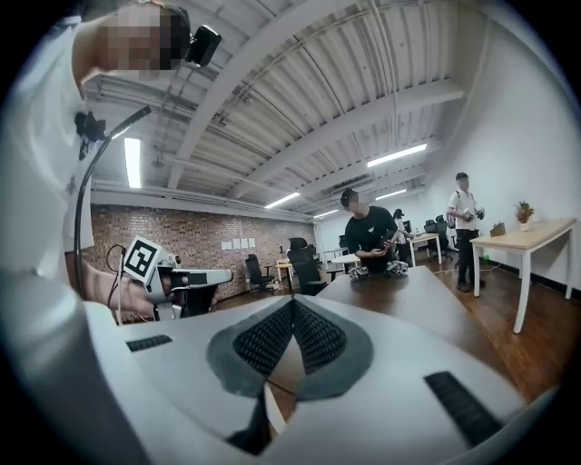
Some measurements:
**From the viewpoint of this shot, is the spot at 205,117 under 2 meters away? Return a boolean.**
True

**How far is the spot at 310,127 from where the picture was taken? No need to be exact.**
2.0 meters

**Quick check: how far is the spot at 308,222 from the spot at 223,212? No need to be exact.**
3.6 meters

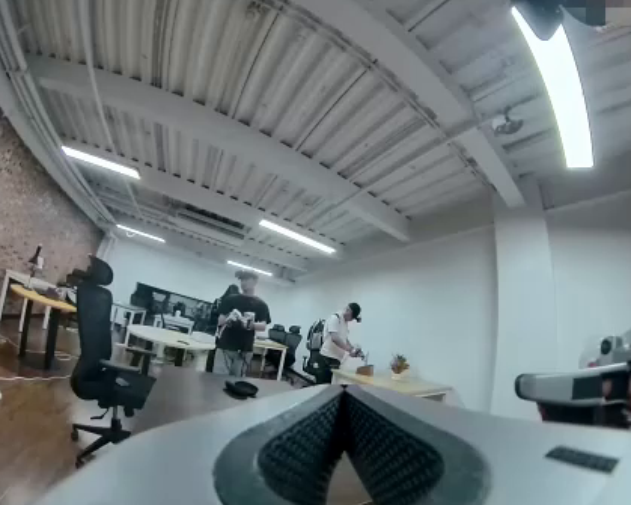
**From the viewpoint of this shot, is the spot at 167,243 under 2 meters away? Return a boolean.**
False

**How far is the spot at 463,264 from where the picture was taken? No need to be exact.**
2.4 meters

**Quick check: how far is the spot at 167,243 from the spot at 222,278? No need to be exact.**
1.6 meters

